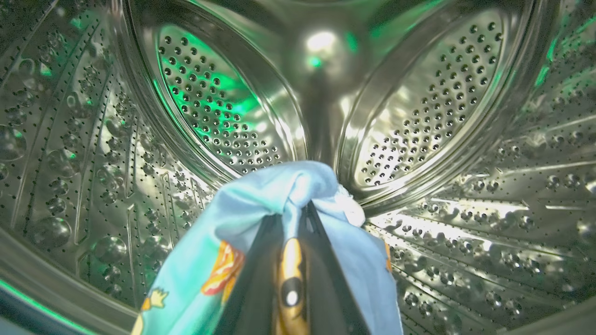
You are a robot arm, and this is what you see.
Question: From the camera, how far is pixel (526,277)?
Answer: 175 millimetres, roughly.

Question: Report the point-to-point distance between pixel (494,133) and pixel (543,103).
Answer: approx 52 millimetres

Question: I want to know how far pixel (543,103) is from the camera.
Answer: About 215 millimetres from the camera.

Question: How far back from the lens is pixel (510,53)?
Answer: Pixel (510,53) sits about 237 millimetres away.

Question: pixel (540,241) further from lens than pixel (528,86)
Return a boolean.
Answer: false

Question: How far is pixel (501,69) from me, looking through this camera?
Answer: About 243 millimetres.

